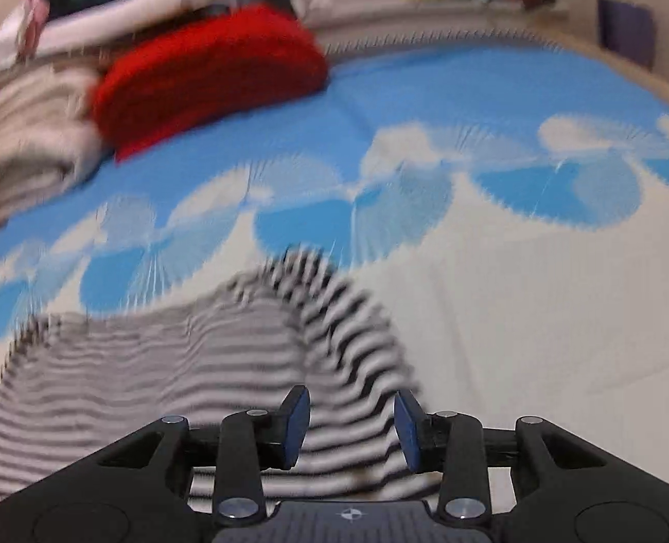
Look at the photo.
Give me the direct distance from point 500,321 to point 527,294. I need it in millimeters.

roughly 44 mm

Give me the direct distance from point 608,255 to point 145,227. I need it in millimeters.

roughly 661 mm

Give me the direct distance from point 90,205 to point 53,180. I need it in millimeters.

roughly 281 mm

